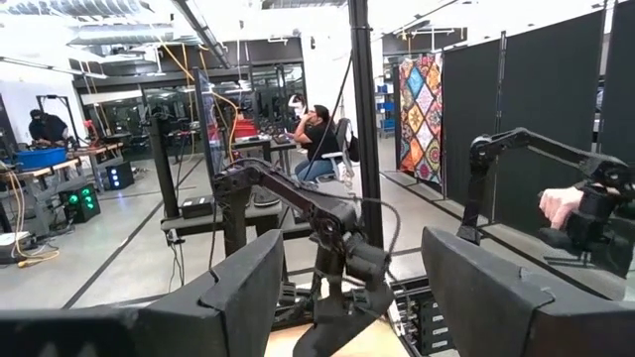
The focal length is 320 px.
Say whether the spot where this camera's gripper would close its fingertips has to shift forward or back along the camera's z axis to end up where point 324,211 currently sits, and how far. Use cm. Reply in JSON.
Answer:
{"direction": "forward", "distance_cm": 46.0}

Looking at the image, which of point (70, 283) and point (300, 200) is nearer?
point (300, 200)

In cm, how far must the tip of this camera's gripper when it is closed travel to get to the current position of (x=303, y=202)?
48.8

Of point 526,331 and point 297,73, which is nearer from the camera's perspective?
point 526,331

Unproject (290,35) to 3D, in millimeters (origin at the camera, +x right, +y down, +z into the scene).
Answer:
(-489, -2408, 5251)

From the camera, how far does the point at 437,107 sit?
12.811ft

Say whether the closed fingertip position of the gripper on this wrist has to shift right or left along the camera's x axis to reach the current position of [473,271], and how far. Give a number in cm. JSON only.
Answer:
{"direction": "right", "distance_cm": 2.6}

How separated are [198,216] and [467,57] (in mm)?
3202

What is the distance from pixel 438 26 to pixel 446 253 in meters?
5.67

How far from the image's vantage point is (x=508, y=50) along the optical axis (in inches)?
111.28

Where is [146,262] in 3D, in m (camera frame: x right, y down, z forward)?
(-1.696, 0.786, 3.116)

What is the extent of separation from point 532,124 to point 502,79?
0.52m

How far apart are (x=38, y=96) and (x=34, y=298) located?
11.408 ft

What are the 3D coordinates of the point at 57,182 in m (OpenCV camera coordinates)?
(-3.679, 0.015, 4.445)

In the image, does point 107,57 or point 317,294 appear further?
point 107,57

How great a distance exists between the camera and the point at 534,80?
8.615 feet

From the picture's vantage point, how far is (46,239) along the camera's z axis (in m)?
3.87

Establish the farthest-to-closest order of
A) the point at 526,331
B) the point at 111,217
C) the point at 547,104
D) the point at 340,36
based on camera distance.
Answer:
the point at 340,36
the point at 111,217
the point at 547,104
the point at 526,331

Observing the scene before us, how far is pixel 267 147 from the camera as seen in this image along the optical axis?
3.65 meters

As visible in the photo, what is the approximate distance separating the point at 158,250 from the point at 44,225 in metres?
1.81

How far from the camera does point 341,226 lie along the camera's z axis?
0.57 metres

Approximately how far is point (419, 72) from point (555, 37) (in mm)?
1839

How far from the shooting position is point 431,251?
0.320ft

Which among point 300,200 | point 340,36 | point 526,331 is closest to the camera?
point 526,331

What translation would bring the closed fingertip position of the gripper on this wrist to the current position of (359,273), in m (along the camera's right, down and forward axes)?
(0.059, 0.140, 0.451)

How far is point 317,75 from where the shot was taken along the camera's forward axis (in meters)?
5.40

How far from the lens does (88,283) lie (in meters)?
2.83
